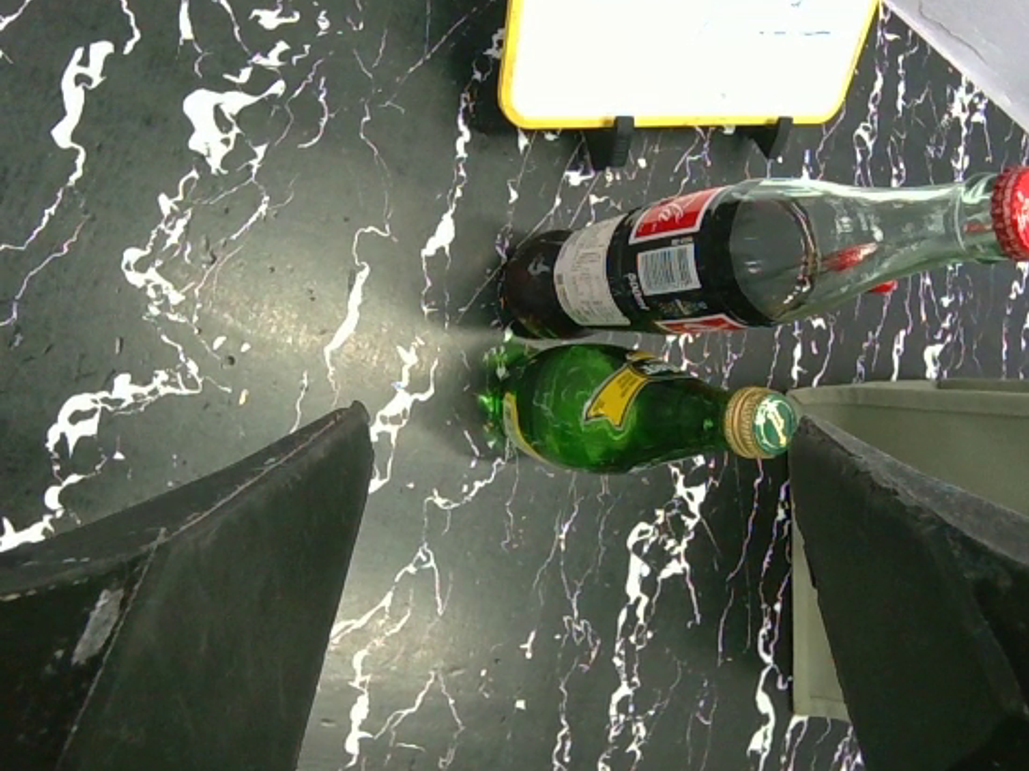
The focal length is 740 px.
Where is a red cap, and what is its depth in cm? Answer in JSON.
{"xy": [1024, 208], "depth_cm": 20.6}
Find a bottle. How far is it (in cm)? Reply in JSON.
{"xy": [758, 253], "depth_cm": 27.1}
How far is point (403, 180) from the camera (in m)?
0.397
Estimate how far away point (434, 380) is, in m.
0.405
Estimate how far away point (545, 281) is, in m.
0.388
